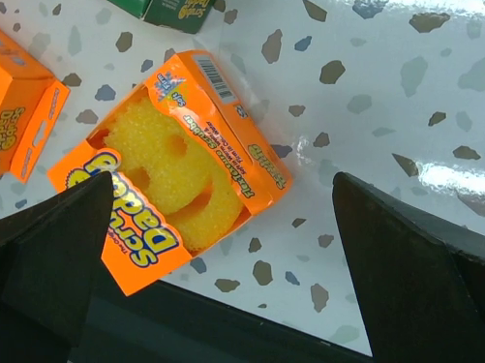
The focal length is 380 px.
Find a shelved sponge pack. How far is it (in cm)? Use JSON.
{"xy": [191, 162], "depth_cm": 22.7}
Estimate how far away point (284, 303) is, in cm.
26.6
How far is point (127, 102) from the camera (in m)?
0.23
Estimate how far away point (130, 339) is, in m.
0.31
